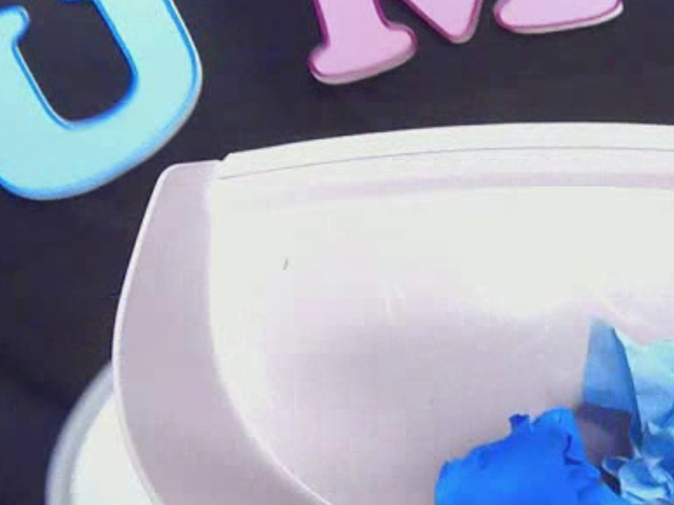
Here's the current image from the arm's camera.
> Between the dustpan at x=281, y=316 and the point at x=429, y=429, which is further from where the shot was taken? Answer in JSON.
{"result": "dustpan at x=281, y=316"}
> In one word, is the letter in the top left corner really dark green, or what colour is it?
Blue
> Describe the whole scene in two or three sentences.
A pale lilac-white plastic object that looks like a dustpan fills most of the view, with crumpled blue pieces that look like paper at its lower right. Behind it is a dark surface with parts of large light blue and pink letters along the top. A rounded white object is partly visible at the lower left.
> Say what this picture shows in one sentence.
It shows a pale plastic dustpan-like object holding crumpled blue pieces, in front of a dark surface with large colourful letters.
